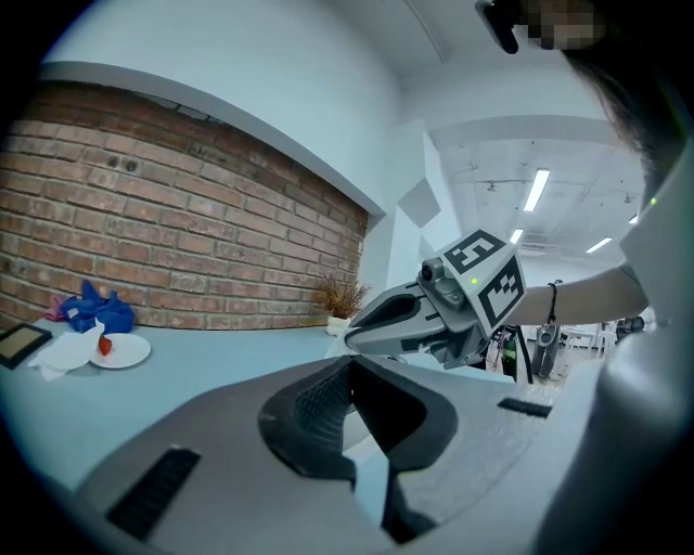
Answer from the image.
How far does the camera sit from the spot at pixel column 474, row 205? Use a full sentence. The range from the camera to the spot at pixel column 474, row 205 is 275.0 centimeters.
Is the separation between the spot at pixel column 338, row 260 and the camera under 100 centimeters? yes
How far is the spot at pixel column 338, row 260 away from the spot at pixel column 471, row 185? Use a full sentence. The spot at pixel column 471, row 185 lies at a distance from the spot at pixel column 338, row 260 of about 306.8 centimeters.
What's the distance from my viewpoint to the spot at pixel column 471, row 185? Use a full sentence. The depth of the spot at pixel column 471, row 185 is 228.3 centimeters.
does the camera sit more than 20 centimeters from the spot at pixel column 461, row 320 no
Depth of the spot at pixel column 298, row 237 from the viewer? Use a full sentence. The range from the camera to the spot at pixel column 298, row 237 is 65.3 centimeters.
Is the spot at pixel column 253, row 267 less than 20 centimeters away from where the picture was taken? no
